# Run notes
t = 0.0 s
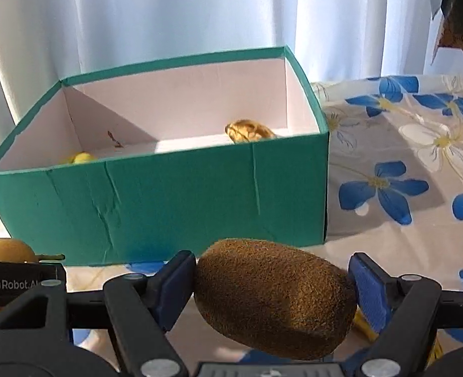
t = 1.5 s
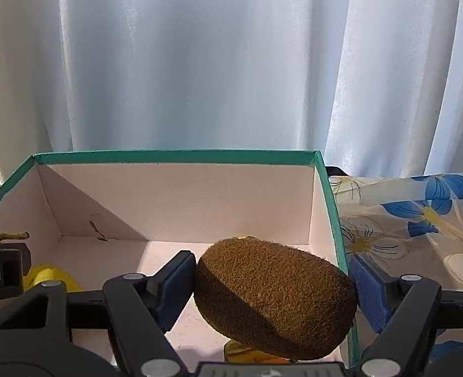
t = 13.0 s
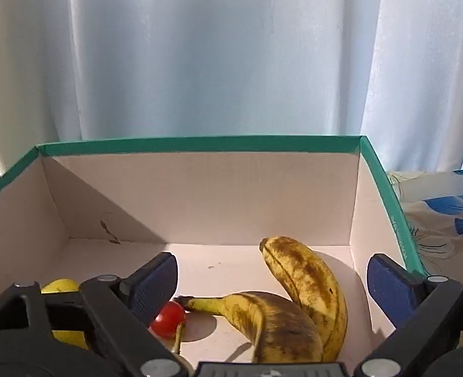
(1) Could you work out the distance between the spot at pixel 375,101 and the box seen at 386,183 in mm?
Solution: Roughly 239 millimetres
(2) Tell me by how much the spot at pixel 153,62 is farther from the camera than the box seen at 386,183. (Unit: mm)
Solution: Roughly 179 millimetres
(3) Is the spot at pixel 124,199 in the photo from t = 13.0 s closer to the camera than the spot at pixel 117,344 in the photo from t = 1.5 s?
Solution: No
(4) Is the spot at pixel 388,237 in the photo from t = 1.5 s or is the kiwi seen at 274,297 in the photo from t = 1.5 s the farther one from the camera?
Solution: The spot at pixel 388,237 in the photo from t = 1.5 s
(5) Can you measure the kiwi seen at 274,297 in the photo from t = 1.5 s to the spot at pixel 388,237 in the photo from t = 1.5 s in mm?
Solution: Roughly 291 millimetres
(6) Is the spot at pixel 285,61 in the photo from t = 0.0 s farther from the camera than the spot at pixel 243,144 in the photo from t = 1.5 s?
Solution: No
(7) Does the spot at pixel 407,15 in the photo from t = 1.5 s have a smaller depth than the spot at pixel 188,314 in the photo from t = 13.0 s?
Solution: No
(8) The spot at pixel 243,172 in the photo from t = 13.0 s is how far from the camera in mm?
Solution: Roughly 295 millimetres
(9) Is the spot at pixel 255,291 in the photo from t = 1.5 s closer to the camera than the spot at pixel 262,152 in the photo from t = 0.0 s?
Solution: Yes
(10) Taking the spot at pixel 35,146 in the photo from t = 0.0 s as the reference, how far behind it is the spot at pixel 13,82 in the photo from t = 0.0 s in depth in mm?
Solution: Roughly 130 millimetres
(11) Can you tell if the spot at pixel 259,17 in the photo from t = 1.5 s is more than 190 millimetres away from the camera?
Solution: Yes
